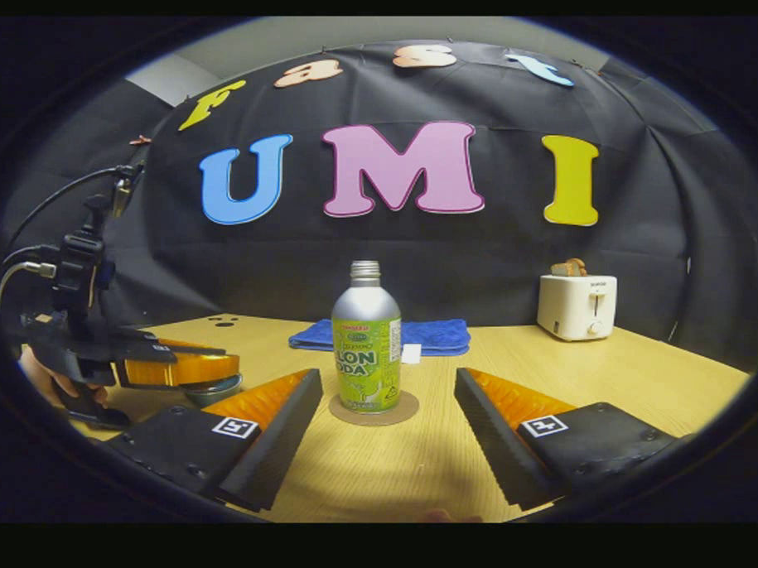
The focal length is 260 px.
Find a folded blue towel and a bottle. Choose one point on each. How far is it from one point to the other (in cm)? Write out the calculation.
Folded blue towel: pixel (427, 334), depth ≈ 48.4 cm
Bottle: pixel (366, 336), depth ≈ 21.9 cm
Offset across the image ≈ 11.5 cm
Depth offset = 48.4 − 21.9 = 26.5 cm
Distance = √(offset across the image² + depth offset²) = √(11.5² + 26.5²) = 28.9 cm
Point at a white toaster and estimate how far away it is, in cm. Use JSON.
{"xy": [576, 305], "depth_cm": 38.7}
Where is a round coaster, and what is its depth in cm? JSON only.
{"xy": [376, 418], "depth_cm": 23.2}
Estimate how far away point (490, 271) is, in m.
0.549
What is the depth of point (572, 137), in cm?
44.5
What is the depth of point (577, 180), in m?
0.466
